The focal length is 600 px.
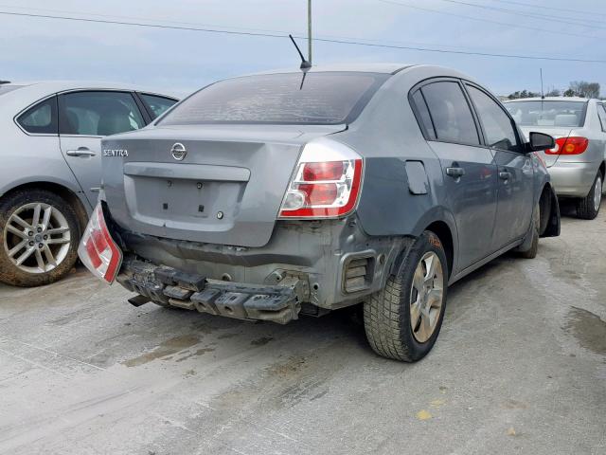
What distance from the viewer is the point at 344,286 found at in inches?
112

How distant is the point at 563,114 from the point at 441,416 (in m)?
6.42

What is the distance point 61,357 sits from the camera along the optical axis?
3.54 metres

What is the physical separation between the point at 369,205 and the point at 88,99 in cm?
356

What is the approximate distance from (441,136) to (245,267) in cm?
158

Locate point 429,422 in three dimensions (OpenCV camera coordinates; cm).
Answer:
(58, 90, 277)

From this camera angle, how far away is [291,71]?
13.0ft

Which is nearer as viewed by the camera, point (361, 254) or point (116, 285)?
point (361, 254)

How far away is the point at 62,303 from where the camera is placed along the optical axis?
4562 millimetres

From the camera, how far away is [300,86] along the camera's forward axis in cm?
361

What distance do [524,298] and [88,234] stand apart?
3207 millimetres

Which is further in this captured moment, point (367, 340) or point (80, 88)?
point (80, 88)

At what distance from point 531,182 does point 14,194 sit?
4234 mm

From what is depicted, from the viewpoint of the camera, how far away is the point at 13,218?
4.68 m

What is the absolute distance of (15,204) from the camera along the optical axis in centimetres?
469

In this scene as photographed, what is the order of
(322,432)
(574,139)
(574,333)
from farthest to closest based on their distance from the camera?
(574,139), (574,333), (322,432)

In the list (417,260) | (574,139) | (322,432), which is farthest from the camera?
(574,139)

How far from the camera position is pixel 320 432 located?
268 centimetres

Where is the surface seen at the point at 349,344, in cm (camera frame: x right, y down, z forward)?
(29, 72, 370)

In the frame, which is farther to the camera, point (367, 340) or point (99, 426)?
point (367, 340)

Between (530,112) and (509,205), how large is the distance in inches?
166

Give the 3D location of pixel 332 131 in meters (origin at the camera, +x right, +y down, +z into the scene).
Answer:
(0.15, -0.47, 2.94)

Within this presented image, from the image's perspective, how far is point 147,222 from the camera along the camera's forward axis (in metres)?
3.22
